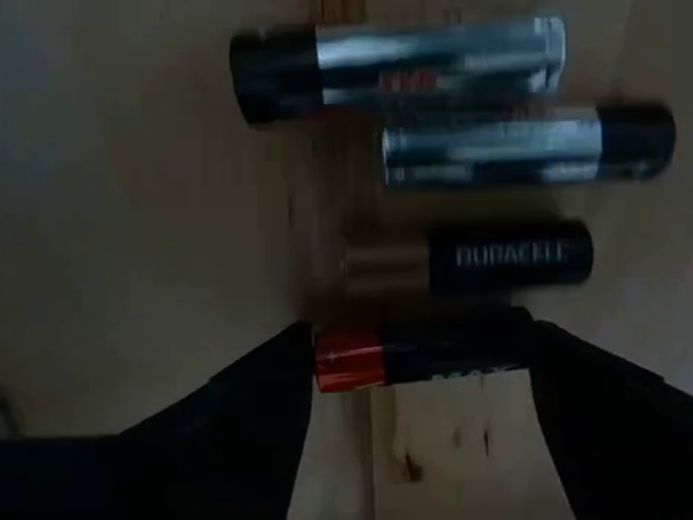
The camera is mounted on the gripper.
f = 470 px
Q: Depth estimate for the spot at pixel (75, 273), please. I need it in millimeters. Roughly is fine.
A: 103
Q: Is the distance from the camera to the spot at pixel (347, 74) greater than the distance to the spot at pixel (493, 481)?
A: no
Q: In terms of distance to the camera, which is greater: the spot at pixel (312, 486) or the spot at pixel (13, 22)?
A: spot at pixel (312, 486)
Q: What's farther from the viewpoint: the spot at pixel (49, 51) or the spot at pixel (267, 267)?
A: spot at pixel (267, 267)
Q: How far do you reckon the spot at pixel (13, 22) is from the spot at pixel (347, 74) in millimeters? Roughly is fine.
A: 54
